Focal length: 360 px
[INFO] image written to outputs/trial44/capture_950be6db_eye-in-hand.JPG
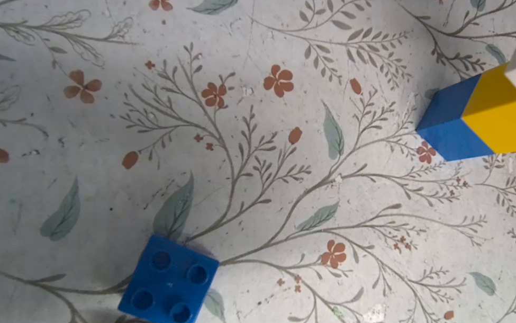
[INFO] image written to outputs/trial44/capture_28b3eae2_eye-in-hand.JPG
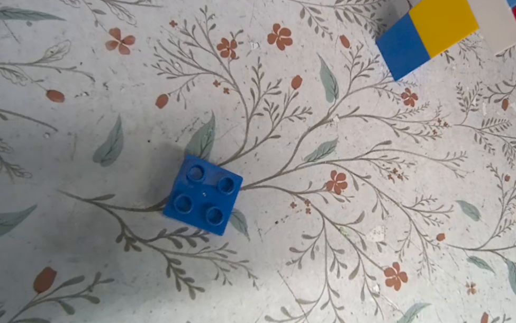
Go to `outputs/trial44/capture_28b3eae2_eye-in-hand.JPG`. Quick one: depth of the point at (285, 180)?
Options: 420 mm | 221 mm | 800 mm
221 mm
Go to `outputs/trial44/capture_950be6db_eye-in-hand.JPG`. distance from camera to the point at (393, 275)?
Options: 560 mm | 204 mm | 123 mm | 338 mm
204 mm
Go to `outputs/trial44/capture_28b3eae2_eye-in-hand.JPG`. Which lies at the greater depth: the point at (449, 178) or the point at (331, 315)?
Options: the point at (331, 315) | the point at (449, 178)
the point at (449, 178)
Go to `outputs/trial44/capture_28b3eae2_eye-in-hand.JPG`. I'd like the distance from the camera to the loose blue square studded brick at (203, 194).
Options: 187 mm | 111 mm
187 mm
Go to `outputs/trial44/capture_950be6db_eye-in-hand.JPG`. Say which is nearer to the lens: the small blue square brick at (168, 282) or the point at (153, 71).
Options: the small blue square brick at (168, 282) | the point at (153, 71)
the small blue square brick at (168, 282)
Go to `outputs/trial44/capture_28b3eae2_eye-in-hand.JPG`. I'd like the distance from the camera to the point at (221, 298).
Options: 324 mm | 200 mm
200 mm
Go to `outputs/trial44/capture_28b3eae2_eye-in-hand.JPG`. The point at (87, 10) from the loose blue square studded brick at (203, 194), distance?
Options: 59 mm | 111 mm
111 mm
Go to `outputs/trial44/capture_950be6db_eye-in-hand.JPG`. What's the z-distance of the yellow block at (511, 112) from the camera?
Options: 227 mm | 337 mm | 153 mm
153 mm
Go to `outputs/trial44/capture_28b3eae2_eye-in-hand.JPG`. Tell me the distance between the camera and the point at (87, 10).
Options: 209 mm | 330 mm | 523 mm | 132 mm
209 mm
